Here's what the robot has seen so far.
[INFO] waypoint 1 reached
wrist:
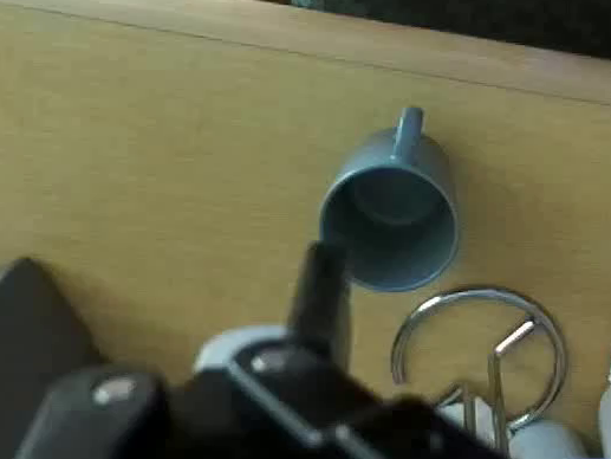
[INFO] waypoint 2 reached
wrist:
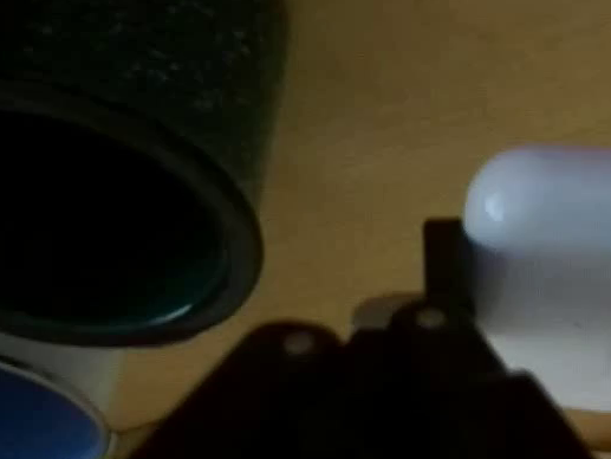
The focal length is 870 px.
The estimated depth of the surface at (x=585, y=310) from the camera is 14.3 cm.
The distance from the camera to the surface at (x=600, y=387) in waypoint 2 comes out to 15.2 cm.
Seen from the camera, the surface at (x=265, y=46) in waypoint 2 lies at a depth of 22.9 cm.
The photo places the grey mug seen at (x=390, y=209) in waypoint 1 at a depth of 61.9 cm.
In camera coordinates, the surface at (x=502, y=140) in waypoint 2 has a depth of 29.7 cm.
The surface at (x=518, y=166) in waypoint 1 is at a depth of 60.0 cm.
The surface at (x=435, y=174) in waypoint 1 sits 53.8 cm from the camera.
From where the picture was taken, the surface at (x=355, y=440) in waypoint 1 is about 9.3 cm away.
